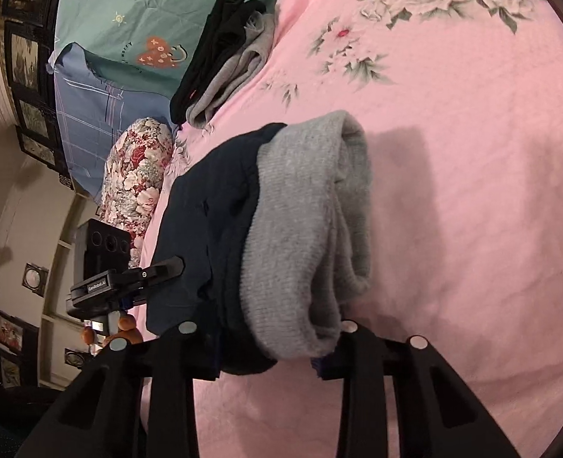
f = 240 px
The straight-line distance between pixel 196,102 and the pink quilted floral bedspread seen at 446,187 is 44.6 centimetres.
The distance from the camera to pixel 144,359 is 6.5 centimetres.
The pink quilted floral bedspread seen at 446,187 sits 9.9 centimetres from the camera.
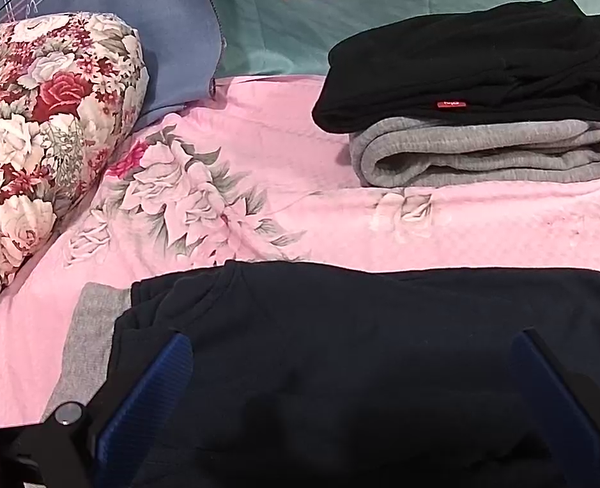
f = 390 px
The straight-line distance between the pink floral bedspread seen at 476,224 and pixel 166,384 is 24.1 centimetres.
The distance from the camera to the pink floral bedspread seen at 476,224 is 26.7 centimetres.
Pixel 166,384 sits 10.2 centimetres from the camera.
